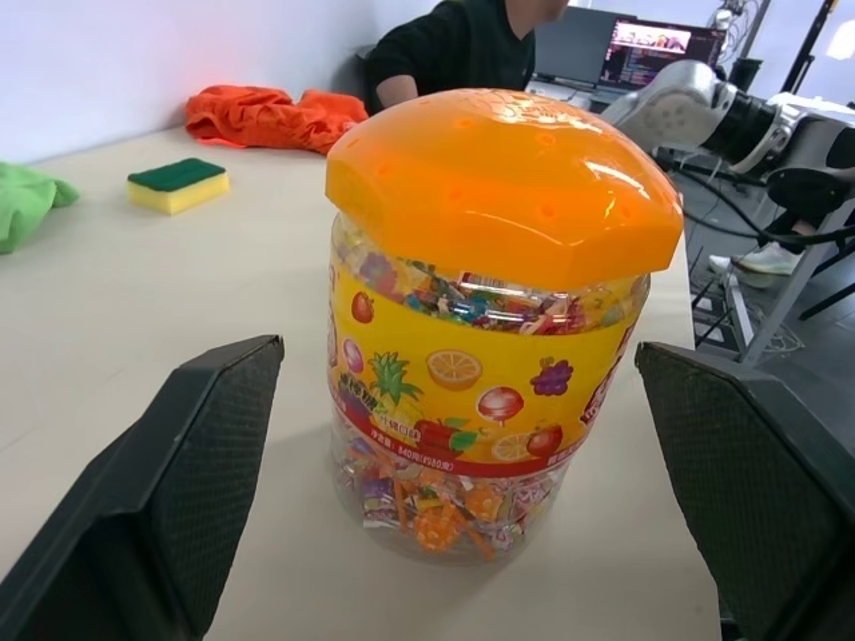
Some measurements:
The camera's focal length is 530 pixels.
(1) Of the cola lollipop seen at <500, 403> and the jar seen at <502, 227>, which is smaller once you account for perspective?
[A] the cola lollipop
[B] the jar
Solution: [A] the cola lollipop
(2) quick one: in the image, would the jar seen at <502, 227> go down or up to get to the cola lollipop seen at <500, 403>?
[A] up
[B] down
Solution: [B] down
(3) Tell me if the cola lollipop seen at <500, 403> is up or down from the domed orange lid seen at <509, 186> in this photo.
[A] up
[B] down
Solution: [B] down
